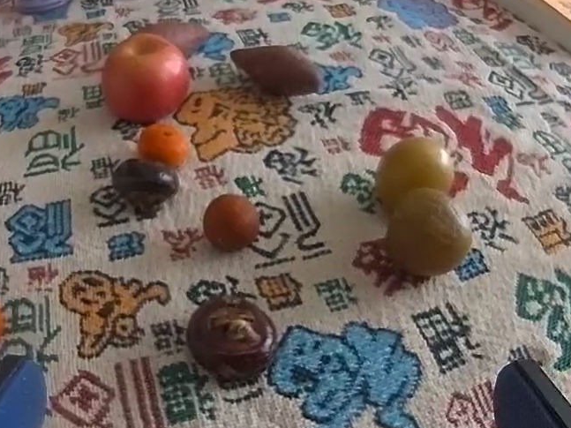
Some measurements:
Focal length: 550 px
Query: distance from camera to the red apple at <147, 74>? Answer in a sentence.
Result: From the lens, the red apple at <147, 74> is about 368 mm away.
Query: How wide must the gripper open to fit around the brown round fruit at <427, 237>? Answer in a sentence.
Result: The brown round fruit at <427, 237> has a width of 45 mm.
Query: Estimate, in the real 3D scene, the distance from the red apple at <147, 74> to the book at <539, 3>. Reply in plain English.
Result: Straight-line distance, the red apple at <147, 74> to the book at <539, 3>: 484 mm.
